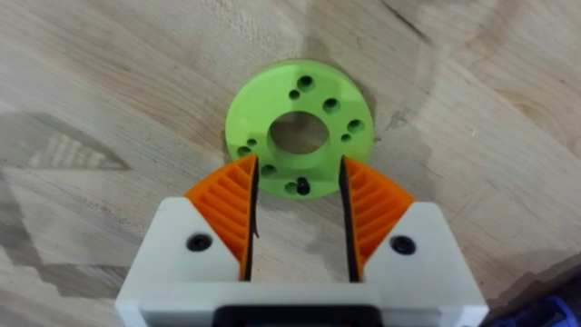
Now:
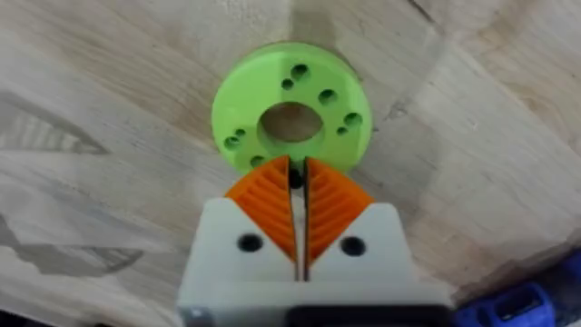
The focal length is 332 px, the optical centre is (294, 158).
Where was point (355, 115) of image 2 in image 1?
[357, 123]
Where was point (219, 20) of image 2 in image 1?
[232, 42]
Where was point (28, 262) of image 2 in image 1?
[49, 284]
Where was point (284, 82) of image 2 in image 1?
[291, 92]
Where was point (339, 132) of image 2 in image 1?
[343, 139]
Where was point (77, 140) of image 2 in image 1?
[103, 157]
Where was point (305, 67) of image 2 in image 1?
[310, 79]
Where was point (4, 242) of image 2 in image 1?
[29, 262]
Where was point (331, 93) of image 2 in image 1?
[335, 102]
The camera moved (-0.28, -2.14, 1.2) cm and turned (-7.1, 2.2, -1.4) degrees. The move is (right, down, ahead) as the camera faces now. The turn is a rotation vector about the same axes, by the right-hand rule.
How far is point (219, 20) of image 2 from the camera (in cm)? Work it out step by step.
Match in image 1: (232, 42)
Lens distortion: small
Without the rotation = (232, 42) rotated by (7.1, -2.2, 1.4) degrees = (219, -9)
Parallax in y = -9 − 20 = -29 px
Pixels from centre = -9 − 158 = -167 px
Depth = (focal length × move down − pixels from centre × move ahead) ÷ parallax = (332 × (-2.14) − (-167) × 1.2) ÷ (-29) = (-710.48 − (-200.4)) ÷ (-29) = -510.08 ÷ (-29) = 17.6 cm
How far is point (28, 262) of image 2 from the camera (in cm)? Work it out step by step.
Match in image 1: (49, 284)
Lens distortion: small
Without the rotation = (49, 284) rotated by (7.1, -2.2, 1.4) degrees = (36, 236)
Parallax in y = 236 − 262 = -26 px
Pixels from centre = 236 − 158 = 78 px
Depth = (focal length × move down − pixels from centre × move ahead) ÷ parallax = (332 × (-2.14) − 78 × 1.2) ÷ (-26) = (-710.48 − 93.6) ÷ (-26) = -804.08 ÷ (-26) = 30.9 cm
